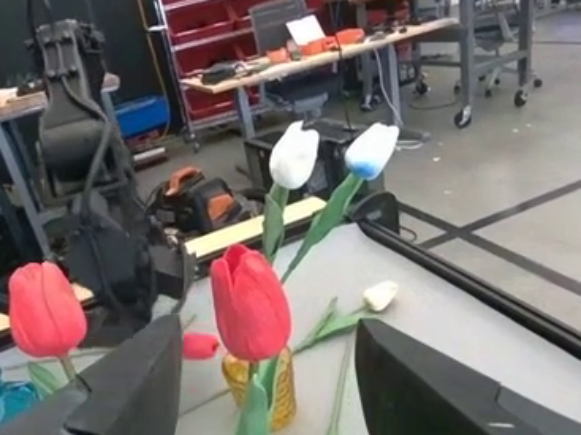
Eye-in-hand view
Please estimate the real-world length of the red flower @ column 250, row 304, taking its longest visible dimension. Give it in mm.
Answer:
approx. 44 millimeters
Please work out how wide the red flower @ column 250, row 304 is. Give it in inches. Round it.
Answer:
approx. 1 inch
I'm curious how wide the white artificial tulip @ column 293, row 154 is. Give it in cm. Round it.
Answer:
approx. 3 centimeters
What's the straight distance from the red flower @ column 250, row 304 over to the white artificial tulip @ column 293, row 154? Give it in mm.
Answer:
approx. 195 millimeters
